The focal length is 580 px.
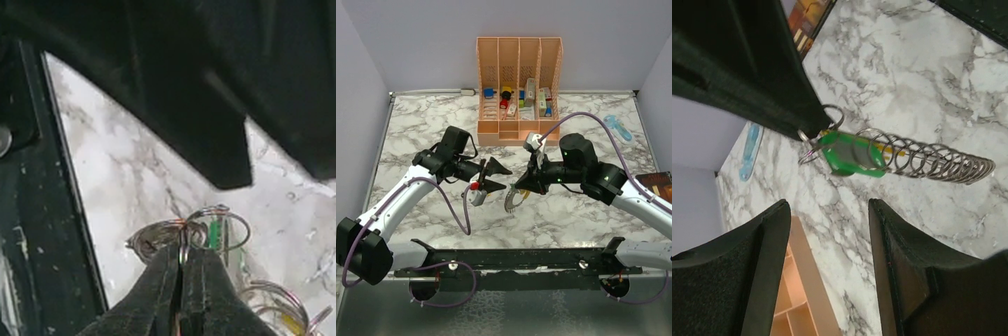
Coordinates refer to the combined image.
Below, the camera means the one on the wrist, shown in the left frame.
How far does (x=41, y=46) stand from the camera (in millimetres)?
179

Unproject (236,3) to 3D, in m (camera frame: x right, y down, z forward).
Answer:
(0.016, -0.038, 0.134)

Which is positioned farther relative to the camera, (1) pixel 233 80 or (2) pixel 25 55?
(2) pixel 25 55

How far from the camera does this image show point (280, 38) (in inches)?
5.44

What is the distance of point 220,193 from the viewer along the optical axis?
1.346 feet

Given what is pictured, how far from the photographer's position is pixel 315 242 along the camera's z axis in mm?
378

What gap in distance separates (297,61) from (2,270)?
1.165 feet

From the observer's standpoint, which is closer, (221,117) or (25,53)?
(221,117)

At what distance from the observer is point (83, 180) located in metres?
0.446

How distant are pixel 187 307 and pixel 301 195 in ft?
0.996

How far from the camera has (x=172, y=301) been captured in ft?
0.346

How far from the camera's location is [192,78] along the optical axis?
0.188 meters

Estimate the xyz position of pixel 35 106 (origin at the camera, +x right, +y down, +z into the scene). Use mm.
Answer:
(-105, -49, 479)

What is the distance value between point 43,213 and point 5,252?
0.135 feet

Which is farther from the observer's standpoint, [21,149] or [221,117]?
[21,149]

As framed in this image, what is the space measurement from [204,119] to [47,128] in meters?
0.302

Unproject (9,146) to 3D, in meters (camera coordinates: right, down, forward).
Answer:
(-0.124, -0.017, 0.468)

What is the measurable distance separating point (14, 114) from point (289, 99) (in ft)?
1.222

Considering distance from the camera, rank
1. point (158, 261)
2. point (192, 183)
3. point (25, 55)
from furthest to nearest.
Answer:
point (25, 55) → point (192, 183) → point (158, 261)

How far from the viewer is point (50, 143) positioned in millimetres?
466

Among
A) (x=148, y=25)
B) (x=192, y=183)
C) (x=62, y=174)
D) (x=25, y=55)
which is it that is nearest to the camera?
(x=148, y=25)

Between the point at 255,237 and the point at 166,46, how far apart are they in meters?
0.232

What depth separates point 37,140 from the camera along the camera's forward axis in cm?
47.0
